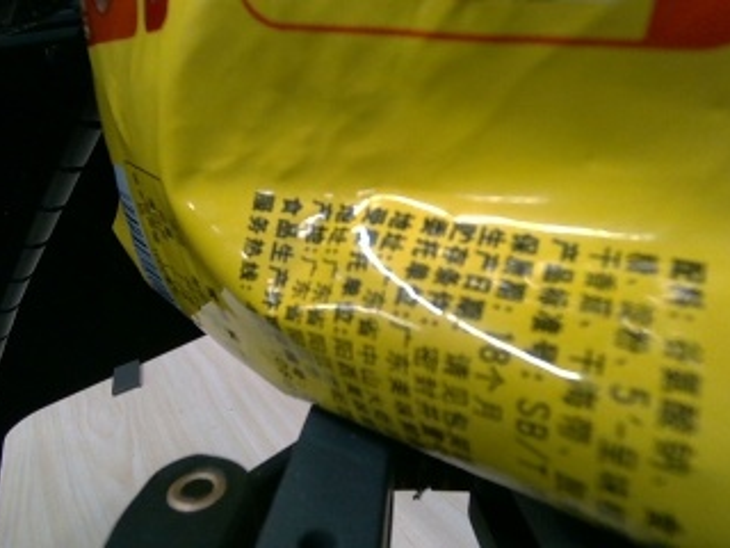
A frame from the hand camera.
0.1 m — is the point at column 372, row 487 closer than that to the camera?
yes

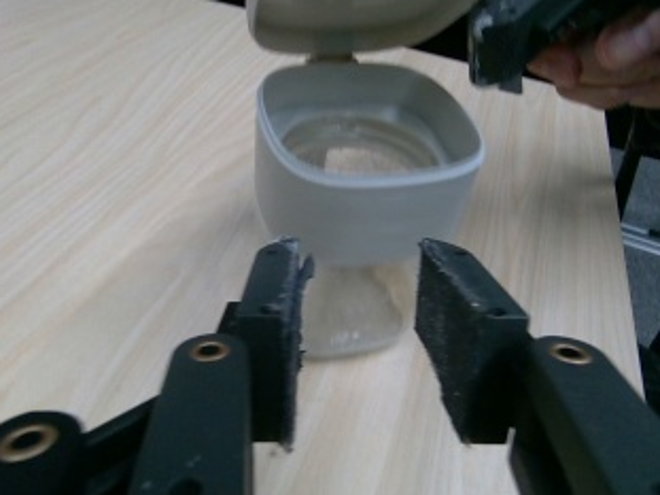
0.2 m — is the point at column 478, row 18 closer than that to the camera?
yes

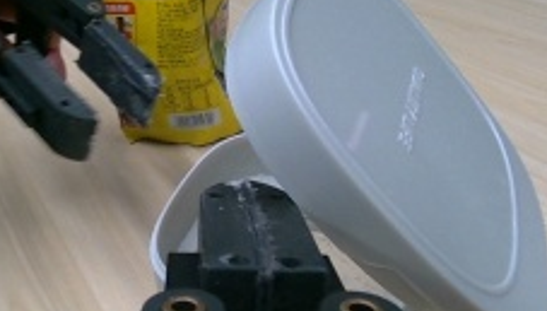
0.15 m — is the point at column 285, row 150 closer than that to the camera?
yes

